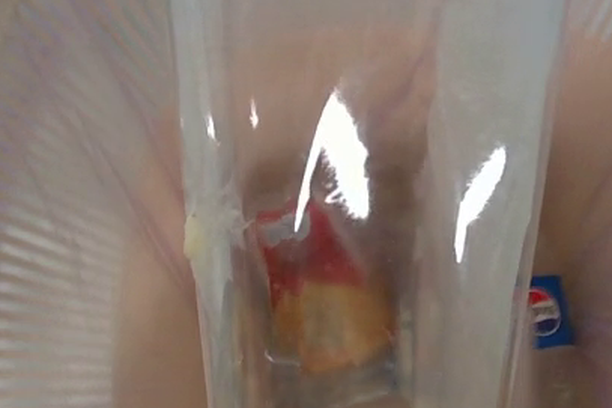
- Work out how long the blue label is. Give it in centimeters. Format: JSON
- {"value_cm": 4.0}
